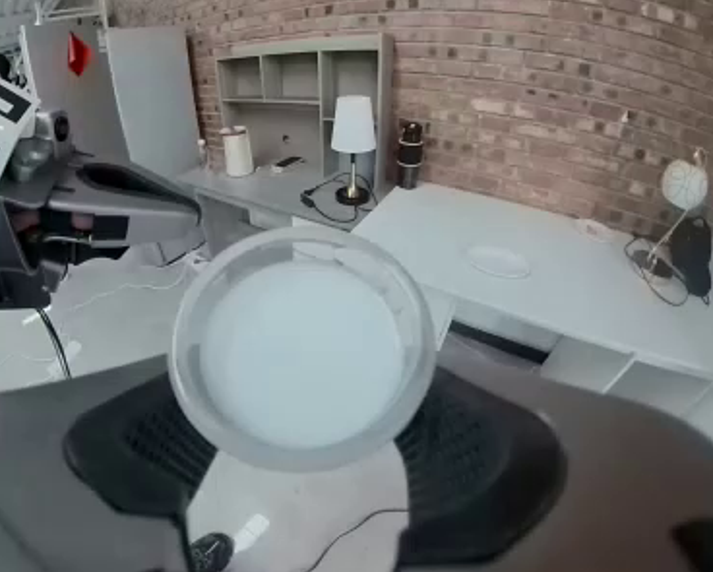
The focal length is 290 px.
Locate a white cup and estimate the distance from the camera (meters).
column 303, row 346, 0.07 metres

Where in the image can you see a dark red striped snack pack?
I can't tell, because I don't see any dark red striped snack pack.

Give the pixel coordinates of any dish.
column 496, row 262

